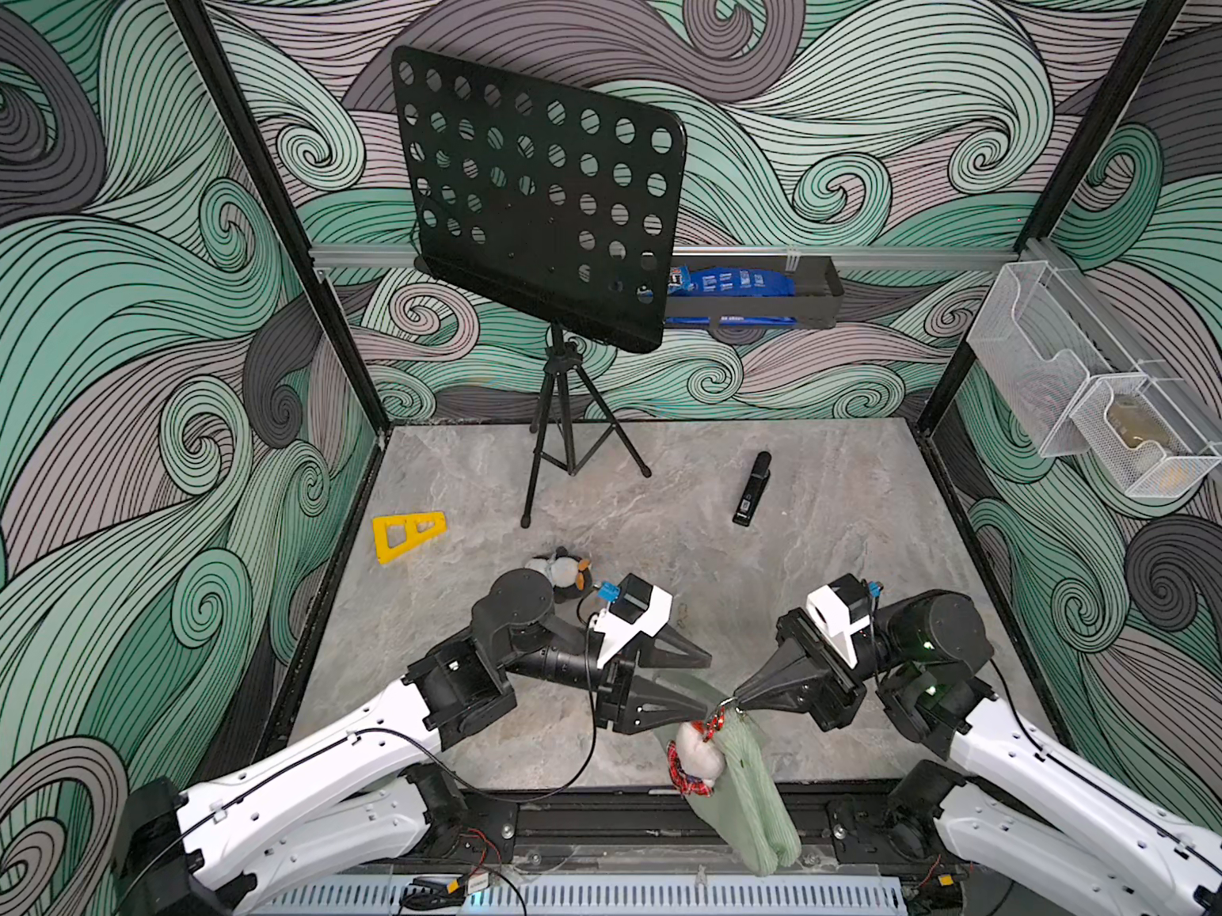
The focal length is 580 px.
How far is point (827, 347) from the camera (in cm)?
113.0
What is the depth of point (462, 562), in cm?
101.2
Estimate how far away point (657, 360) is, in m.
1.163
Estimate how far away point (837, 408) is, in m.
1.258
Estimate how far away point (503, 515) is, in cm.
108.4
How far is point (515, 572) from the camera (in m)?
0.518
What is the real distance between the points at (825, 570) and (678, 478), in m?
0.323
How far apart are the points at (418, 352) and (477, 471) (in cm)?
26.8
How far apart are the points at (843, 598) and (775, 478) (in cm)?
67.7
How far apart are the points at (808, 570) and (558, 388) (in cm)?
53.5
